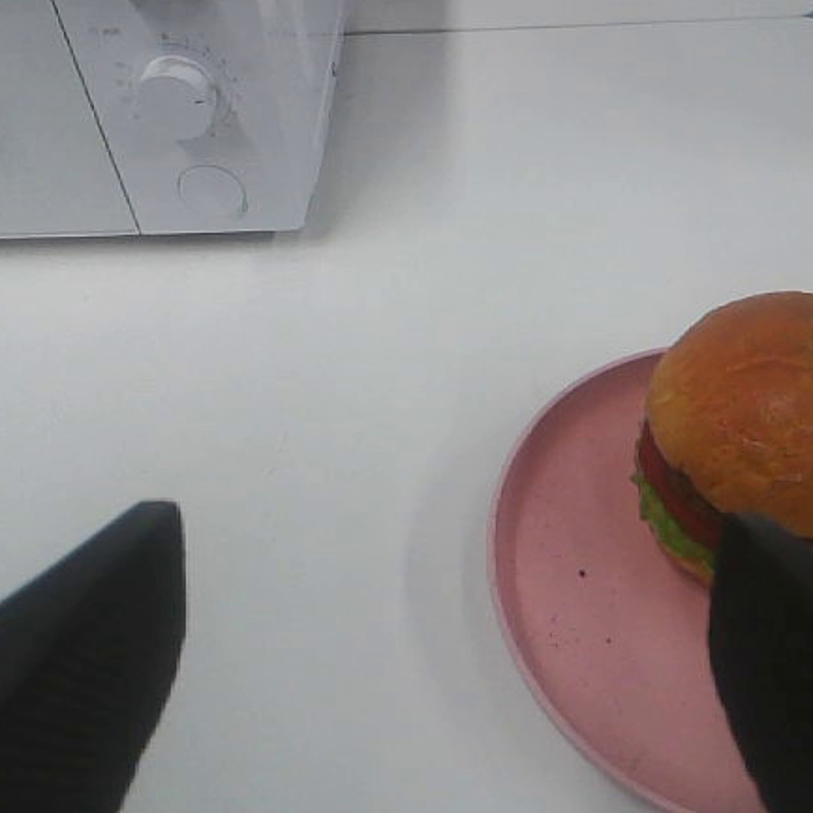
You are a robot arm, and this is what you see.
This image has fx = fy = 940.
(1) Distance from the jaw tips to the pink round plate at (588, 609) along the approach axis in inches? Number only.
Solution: 8.1
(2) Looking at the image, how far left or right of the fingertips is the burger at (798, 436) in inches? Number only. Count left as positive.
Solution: -4.6
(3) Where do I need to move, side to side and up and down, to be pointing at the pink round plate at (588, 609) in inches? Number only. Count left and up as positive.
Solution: -2.2, -6.5
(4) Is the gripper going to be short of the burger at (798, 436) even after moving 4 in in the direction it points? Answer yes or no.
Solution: Yes.
